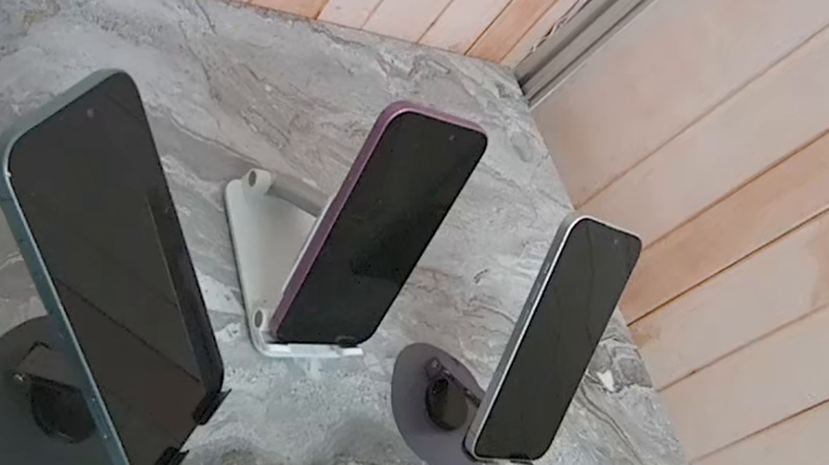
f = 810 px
Provide the 3D position vector of the dark-edged phone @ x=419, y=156 in the camera's frame, axes x right, y down, z forward, in cm.
Answer:
(-0.3, -5.9, 40.8)
